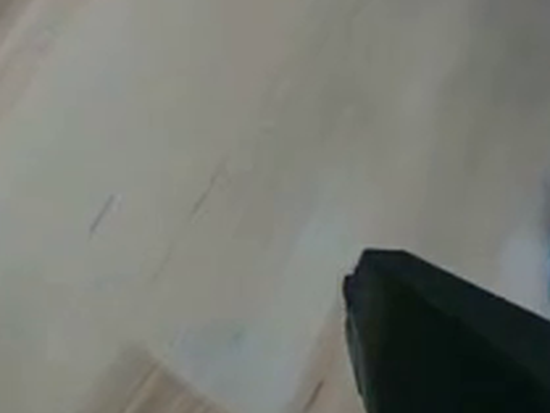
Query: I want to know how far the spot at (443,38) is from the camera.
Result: It's about 24.4cm away.
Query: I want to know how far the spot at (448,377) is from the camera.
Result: It's about 9.0cm away.
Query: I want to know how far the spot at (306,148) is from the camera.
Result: It's about 20.8cm away.
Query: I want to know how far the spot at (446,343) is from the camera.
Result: It's about 9.0cm away.
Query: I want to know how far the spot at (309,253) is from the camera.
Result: It's about 20.4cm away.
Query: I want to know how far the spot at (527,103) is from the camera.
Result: It's about 26.1cm away.
